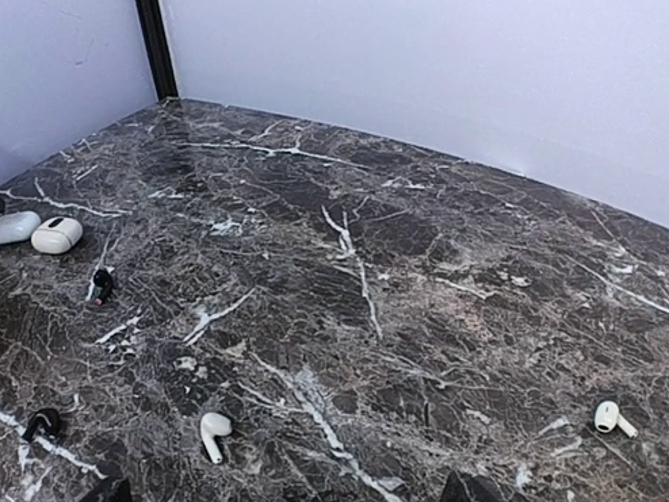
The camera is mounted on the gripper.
From the viewpoint of this photo, the point at <207, 390> is 27.7 cm away.
Along the camera's viewing axis, the point at <318, 140> is 55.8 cm out.
Along the camera's viewing axis, the point at <419, 391> is 27.3 cm out.
